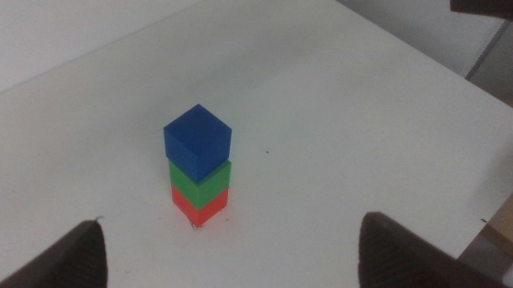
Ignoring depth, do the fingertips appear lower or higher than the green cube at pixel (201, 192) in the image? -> Lower
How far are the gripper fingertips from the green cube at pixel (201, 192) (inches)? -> 13.1
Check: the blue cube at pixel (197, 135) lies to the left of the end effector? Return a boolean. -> True
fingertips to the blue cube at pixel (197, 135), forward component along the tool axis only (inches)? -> 11.2
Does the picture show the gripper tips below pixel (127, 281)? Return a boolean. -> False
